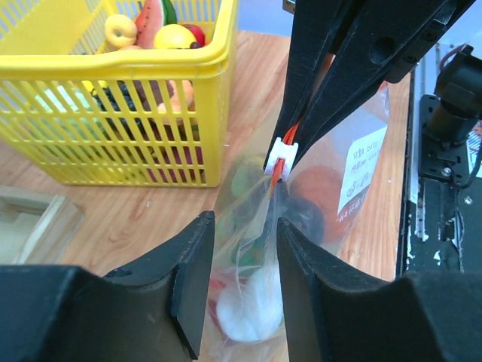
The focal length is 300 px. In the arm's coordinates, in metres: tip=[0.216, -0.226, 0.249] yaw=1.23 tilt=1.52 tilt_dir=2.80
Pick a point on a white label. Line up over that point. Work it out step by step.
White label: at (362, 157)
Spot straight below the gripper: (259, 323)
Error right in the picture: about 0.084 m
Error up in the picture: about 0.074 m
Picture right, in the arm's axes = (cos(yaw), sin(yaw)) = (cos(1.23), sin(1.23)) = (0.334, 0.942)
Picture up, in the arm's axes = (-sin(yaw), cos(yaw)) = (-0.942, 0.334)
Move = error right * picture right + error up * picture up = 0.084 * (0.334, 0.942) + 0.074 * (-0.942, 0.334) = (-0.042, 0.104) m
Goal = tip + move = (0.216, -0.226) + (-0.042, 0.104) = (0.174, -0.122) m
Distance to move = sqrt((-0.042)^2 + 0.104^2) = 0.112 m
Lined up to begin with (within 0.02 m)? 0.112 >= 0.02, so no
